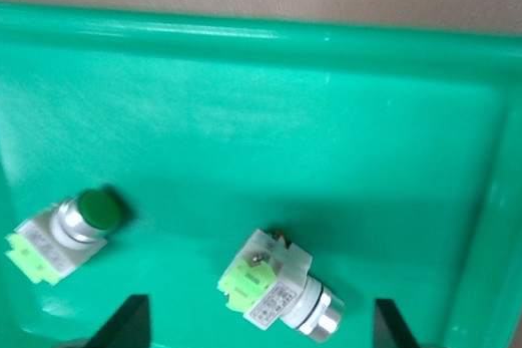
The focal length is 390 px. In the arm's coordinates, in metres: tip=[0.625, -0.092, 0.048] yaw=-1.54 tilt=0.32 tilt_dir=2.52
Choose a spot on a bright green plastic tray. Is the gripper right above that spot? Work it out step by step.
Bright green plastic tray: pixel (409, 154)
Spot straight below the gripper: (276, 283)
Offset right in the picture ≈ 0.060 m
Offset up in the picture ≈ 0.060 m
Picture right, in the arm's axes = (cos(yaw), sin(yaw)) = (cos(-1.54), sin(-1.54)) = (0.031, -1.000)
Picture up, in the arm's axes = (-sin(yaw), cos(yaw)) = (1.000, 0.031)
Move = offset right · picture right + offset up · picture up = 0.060 · (0.031, -1.000) + 0.060 · (1.000, 0.031) = (0.062, -0.058) m
New position = tip + move = (0.625, -0.092) + (0.062, -0.058) = (0.687, -0.150) m
Distance to move = √(0.062² + (-0.058)²) = 0.085 m
Lined up (within 0.02 m)? 0.085 ≥ 0.02, so no
